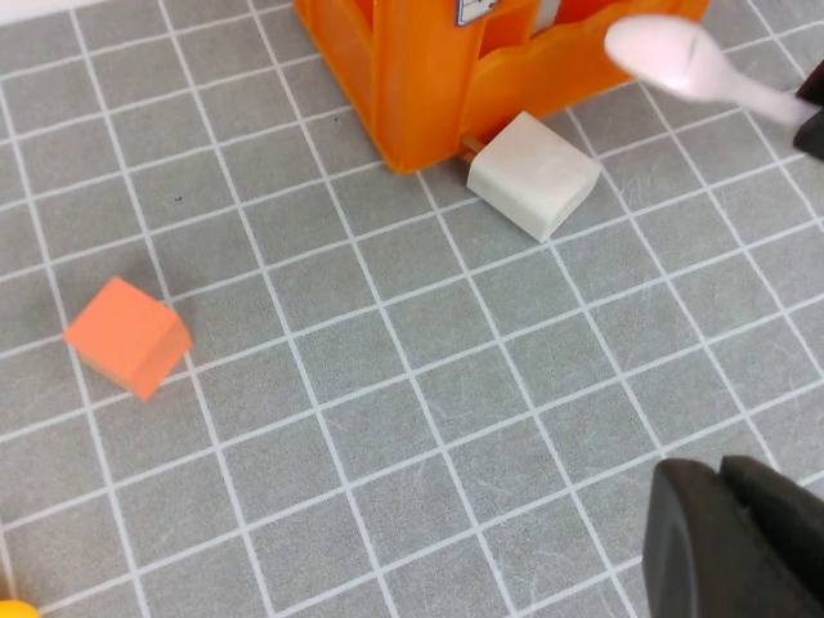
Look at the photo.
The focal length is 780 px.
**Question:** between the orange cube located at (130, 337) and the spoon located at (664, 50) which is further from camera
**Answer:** The orange cube, it's more distant.

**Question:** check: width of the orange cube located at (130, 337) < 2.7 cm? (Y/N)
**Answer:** N

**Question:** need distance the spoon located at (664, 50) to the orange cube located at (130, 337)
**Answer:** Close to 24.9 cm.

